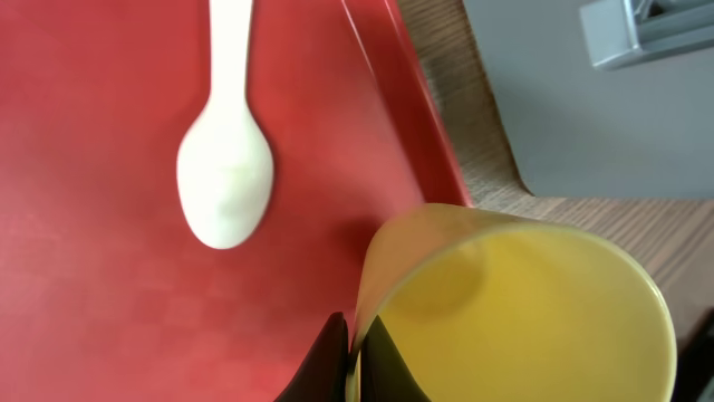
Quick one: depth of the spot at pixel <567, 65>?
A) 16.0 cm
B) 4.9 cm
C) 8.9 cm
A
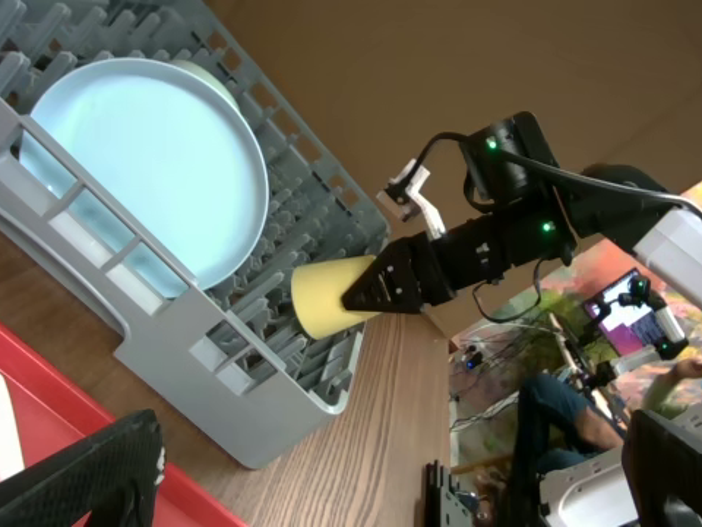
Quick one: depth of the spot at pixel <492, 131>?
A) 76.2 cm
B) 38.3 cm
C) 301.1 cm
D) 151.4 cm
B
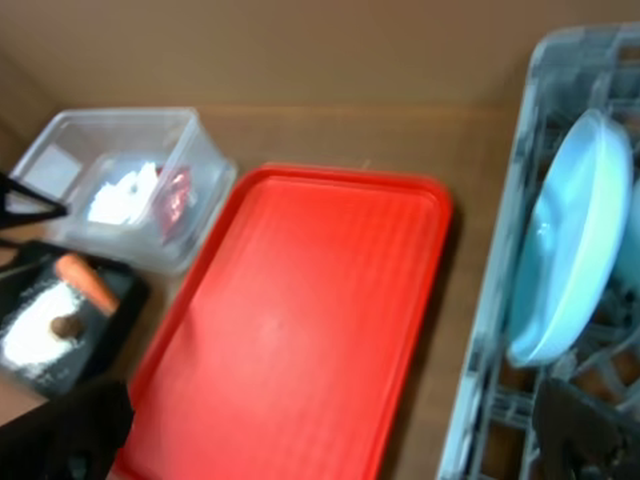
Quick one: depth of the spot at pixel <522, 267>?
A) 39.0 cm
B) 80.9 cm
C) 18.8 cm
A
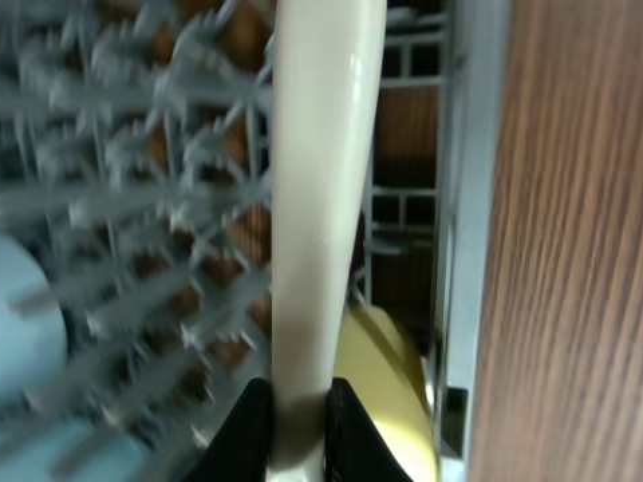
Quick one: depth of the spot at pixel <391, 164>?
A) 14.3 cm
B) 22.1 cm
B
